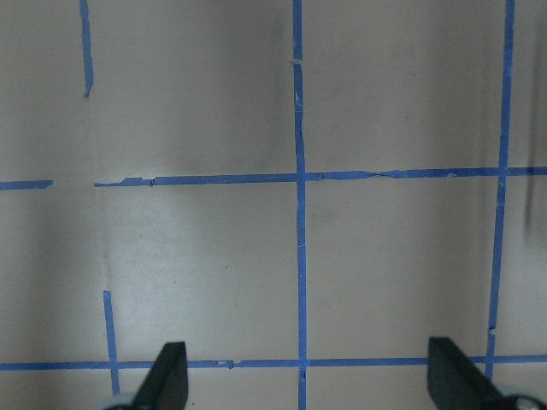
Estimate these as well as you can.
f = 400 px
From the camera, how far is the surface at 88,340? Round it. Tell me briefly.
The surface at 88,340 lies at roughly 20 in from the camera.

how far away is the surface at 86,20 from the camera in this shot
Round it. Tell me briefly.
The surface at 86,20 sits 18 in from the camera.

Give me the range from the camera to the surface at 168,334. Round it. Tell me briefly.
The camera sees the surface at 168,334 at a depth of 20 in.

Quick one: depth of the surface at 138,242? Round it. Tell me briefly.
From where the picture was taken, the surface at 138,242 is about 19 in away.

